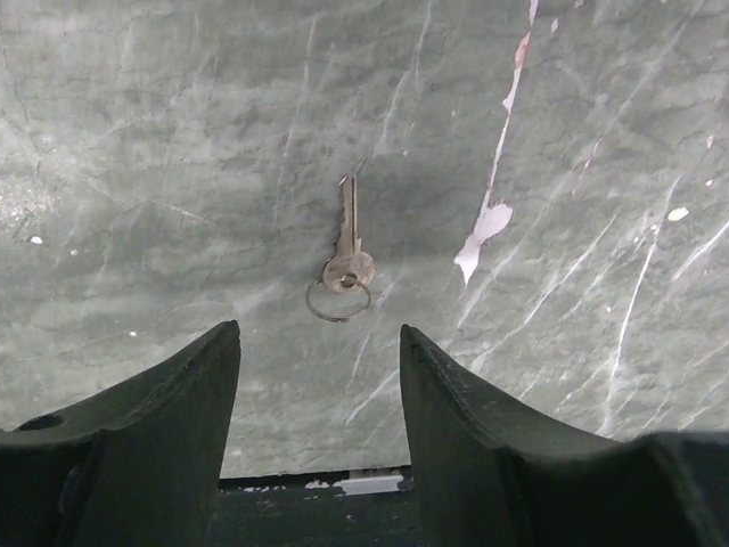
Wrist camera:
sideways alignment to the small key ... Right: 0.009 m.
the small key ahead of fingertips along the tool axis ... 0.034 m.
